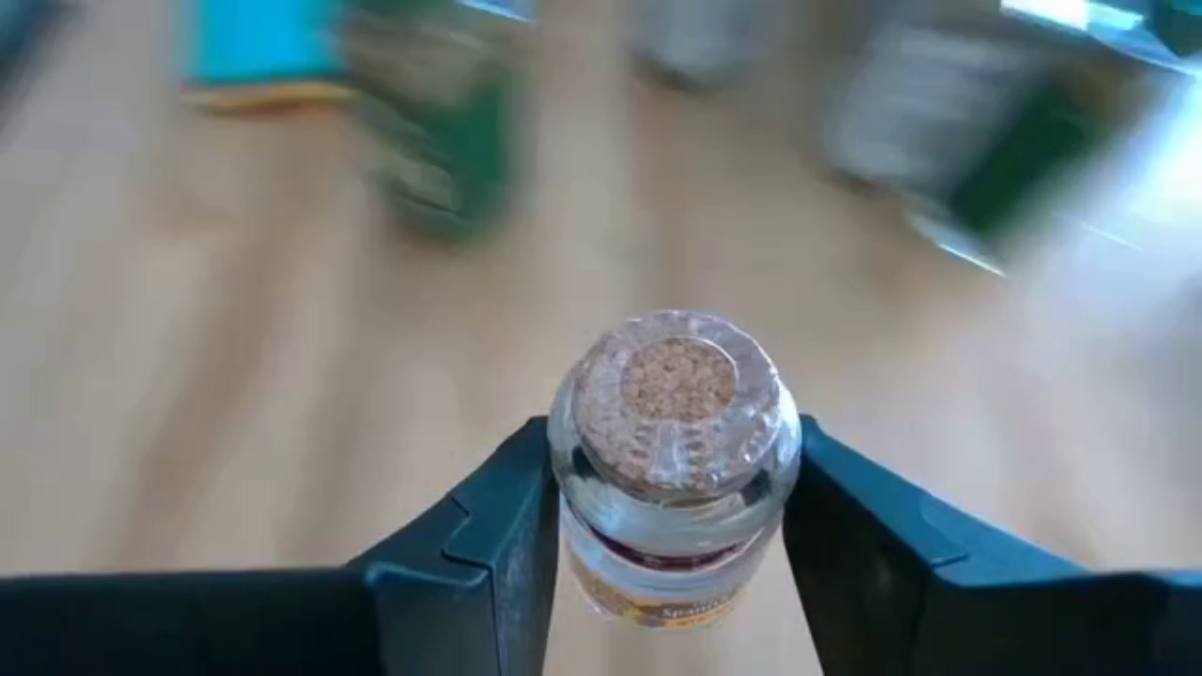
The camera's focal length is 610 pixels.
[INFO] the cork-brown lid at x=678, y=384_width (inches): 1.1
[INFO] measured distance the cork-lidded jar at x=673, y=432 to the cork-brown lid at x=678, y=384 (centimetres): 0.8
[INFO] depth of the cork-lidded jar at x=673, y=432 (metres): 0.083
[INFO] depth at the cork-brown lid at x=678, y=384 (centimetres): 8.8
